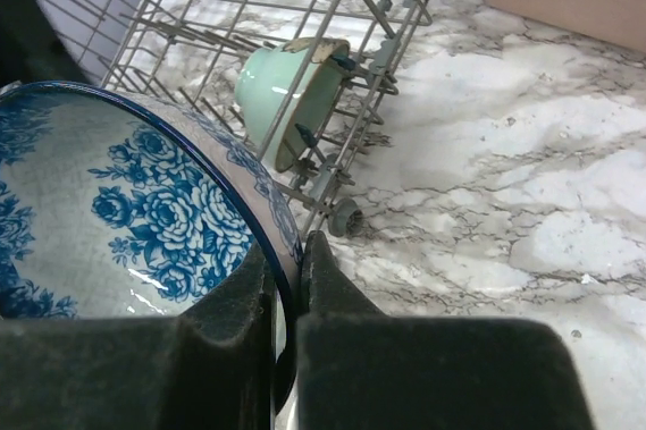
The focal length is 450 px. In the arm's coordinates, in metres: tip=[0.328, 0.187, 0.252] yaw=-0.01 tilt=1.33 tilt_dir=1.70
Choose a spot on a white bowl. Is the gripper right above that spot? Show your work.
White bowl: at (109, 204)
Spot straight below the gripper: (472, 317)
Offset right in the image ≈ -0.065 m
Offset up in the image ≈ 0.018 m
Image right, in the arm's axes = (cos(yaw), sin(yaw)) = (cos(-0.01), sin(-0.01)) = (1.000, -0.010)
Image up, in the arm's axes = (-sin(yaw), cos(yaw)) = (0.010, 1.000)
Move = offset right · image right + offset up · image up = -0.065 · (1.000, -0.010) + 0.018 · (0.010, 1.000) = (-0.065, 0.019) m
Goal = tip + move = (0.328, 0.187) + (-0.065, 0.019) = (0.263, 0.206) m
Distance to move = √((-0.065)² + 0.019²) = 0.068 m
Lined up (within 0.02 m)? 0.068 ≥ 0.02, so no
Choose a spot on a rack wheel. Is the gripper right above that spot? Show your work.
Rack wheel: at (346, 218)
Spot straight below the gripper: (472, 317)
Offset right in the image ≈ -0.084 m
Offset up in the image ≈ 0.086 m
Image right, in the arm's axes = (cos(yaw), sin(yaw)) = (cos(-0.01), sin(-0.01)) = (1.000, -0.010)
Image up, in the arm's axes = (-sin(yaw), cos(yaw)) = (0.010, 1.000)
Move = offset right · image right + offset up · image up = -0.084 · (1.000, -0.010) + 0.086 · (0.010, 1.000) = (-0.083, 0.087) m
Goal = tip + move = (0.328, 0.187) + (-0.083, 0.087) = (0.245, 0.274) m
Distance to move = √((-0.083)² + 0.087²) = 0.120 m
Lined up (within 0.02 m)? 0.120 ≥ 0.02, so no
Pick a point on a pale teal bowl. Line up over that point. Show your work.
Pale teal bowl: at (268, 74)
Spot straight below the gripper: (472, 317)
Offset right in the image ≈ -0.088 m
Offset up in the image ≈ 0.167 m
Image right, in the arm's axes = (cos(yaw), sin(yaw)) = (cos(-0.01), sin(-0.01)) = (1.000, -0.010)
Image up, in the arm's axes = (-sin(yaw), cos(yaw)) = (0.010, 1.000)
Move = offset right · image right + offset up · image up = -0.088 · (1.000, -0.010) + 0.167 · (0.010, 1.000) = (-0.086, 0.168) m
Goal = tip + move = (0.328, 0.187) + (-0.086, 0.168) = (0.242, 0.355) m
Distance to move = √((-0.086)² + 0.168²) = 0.189 m
Lined up to begin with (within 0.02 m)? 0.189 ≥ 0.02, so no
